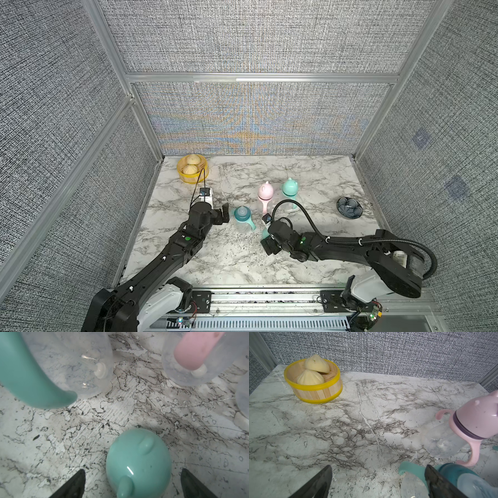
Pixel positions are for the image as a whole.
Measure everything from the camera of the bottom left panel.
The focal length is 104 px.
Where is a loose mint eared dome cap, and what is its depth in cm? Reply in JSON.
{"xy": [138, 466], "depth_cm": 8.2}
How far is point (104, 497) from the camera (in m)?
0.12
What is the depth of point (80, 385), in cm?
14.3
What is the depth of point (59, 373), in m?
0.15
